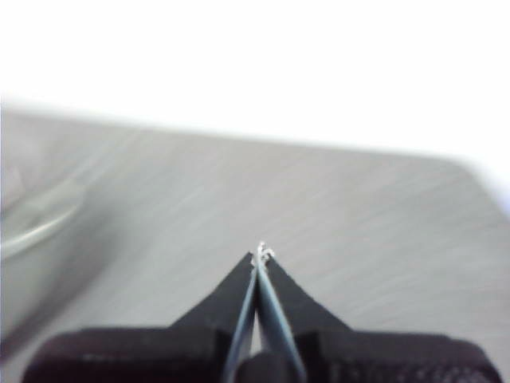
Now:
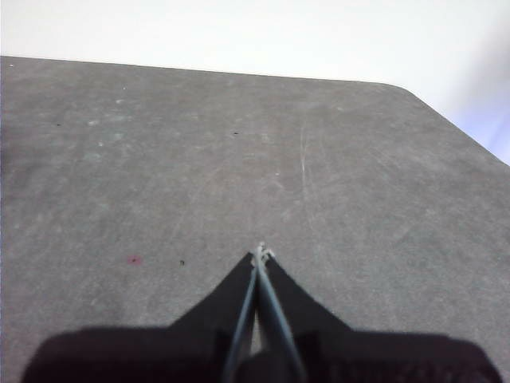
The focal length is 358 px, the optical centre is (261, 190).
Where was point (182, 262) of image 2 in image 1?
hidden
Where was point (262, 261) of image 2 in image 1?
on the gripper
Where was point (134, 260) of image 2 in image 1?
hidden
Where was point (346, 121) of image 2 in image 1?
[420, 206]
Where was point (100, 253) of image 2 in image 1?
hidden
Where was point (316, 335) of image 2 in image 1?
on the gripper
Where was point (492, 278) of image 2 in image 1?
out of view
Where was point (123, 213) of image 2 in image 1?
hidden
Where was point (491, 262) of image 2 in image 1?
out of view
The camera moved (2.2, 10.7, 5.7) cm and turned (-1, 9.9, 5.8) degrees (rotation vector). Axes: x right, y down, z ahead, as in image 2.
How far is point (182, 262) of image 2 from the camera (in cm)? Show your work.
Same point in image 1: hidden, so can't triangulate
Estimated depth ≈ 29.1 cm
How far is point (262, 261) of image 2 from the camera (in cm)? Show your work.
Same point in image 1: it moves with the camera, so can't triangulate
Estimated depth ≈ 11.9 cm
